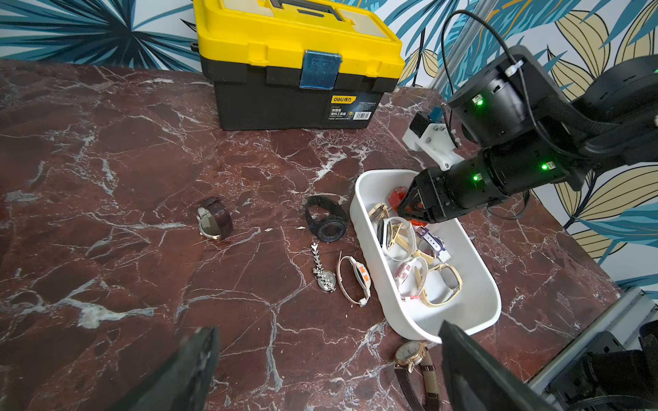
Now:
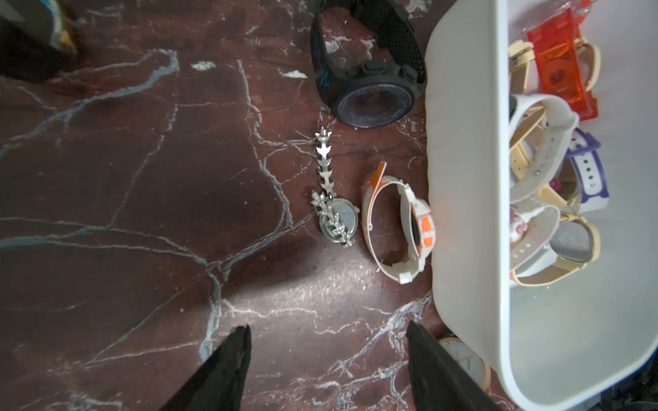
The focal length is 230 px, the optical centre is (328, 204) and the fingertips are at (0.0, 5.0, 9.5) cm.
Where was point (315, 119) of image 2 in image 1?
[310, 241]
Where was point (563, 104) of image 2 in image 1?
[404, 220]
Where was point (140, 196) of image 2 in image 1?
[245, 277]
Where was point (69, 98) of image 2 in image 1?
[225, 245]
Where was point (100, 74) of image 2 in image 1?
[235, 237]
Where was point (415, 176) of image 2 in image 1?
[359, 259]
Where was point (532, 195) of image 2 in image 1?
[415, 257]
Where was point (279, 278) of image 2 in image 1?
[302, 311]
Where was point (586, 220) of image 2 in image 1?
[448, 264]
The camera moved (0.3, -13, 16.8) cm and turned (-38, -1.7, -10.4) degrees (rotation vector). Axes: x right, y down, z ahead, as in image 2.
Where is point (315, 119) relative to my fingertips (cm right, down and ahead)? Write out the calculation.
Same point in image 1: (310, 241)
Lens distortion: small, but non-square pixels can throw off triangulation
Depth by eye ≈ 14.3 cm
Right of the camera ≈ -0.8 cm
Down from the camera ≈ -5.0 cm
From the fingertips = (right, down, depth) - fingertips = (-0.8, -5.0, 14.3) - (0.0, 5.0, 9.5) = (-0.8, -10.0, 4.8) cm
Between the fingers? no
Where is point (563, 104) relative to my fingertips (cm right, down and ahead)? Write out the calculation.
Same point in image 1: (404, 220)
Lens distortion: small
With the camera's turn undone = (404, 220) rotated by (38, 1.7, 10.4) degrees = (437, 68)
Disparity in x = 437 - 563 = -126 px
Pixels from centre = 437 - 328 = 109 px
Depth = (focal length × move right - pixels from centre × move ahead) / disparity = (230 × 0.3 - 109 × 16.8) / (-126) = (69 - 1831.2) / (-126) = -1762.2 / (-126) = 14.0 cm
Right of the camera ≈ 14.3 cm
Down from the camera ≈ -5.7 cm
From the fingertips = (right, down, depth) - fingertips = (14.3, -5.7, 14.0) - (0.0, 5.0, 9.5) = (14.3, -10.7, 4.5) cm
Between the fingers? no
